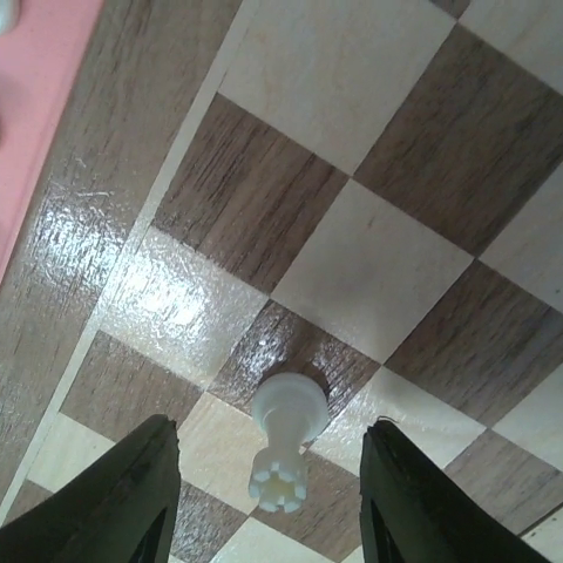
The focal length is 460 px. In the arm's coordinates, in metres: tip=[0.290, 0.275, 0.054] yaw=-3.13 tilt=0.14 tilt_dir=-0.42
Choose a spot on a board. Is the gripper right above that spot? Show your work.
Board: at (363, 270)
Where the gripper would land: (274, 443)
Gap right in the picture ≈ 0.016 m
Gap up in the picture ≈ 0.034 m
Picture right, in the arm's axes = (cos(yaw), sin(yaw)) = (cos(-3.13), sin(-3.13)) = (-1.000, -0.012)
Picture up, in the arm's axes = (-sin(yaw), cos(yaw)) = (0.012, -1.000)
Move = gap right * picture right + gap up * picture up = 0.016 * (-1.000, -0.012) + 0.034 * (0.012, -1.000) = (-0.016, -0.034) m
Goal = tip + move = (0.290, 0.275) + (-0.016, -0.034) = (0.274, 0.241) m
Distance to move = sqrt((-0.016)^2 + (-0.034)^2) = 0.038 m
Lined up (within 0.02 m)? 0.038 >= 0.02, so no
